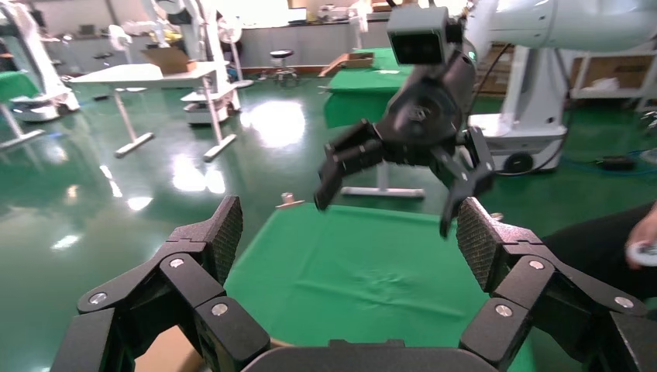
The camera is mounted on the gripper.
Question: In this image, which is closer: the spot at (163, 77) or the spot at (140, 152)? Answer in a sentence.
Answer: The closer one is the spot at (163, 77).

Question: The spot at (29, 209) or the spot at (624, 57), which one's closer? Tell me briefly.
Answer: Going with the spot at (29, 209).

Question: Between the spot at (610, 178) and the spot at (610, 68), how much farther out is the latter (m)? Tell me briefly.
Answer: 0.69 m more distance.

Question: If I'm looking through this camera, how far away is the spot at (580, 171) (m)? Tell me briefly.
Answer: 2.28 m.

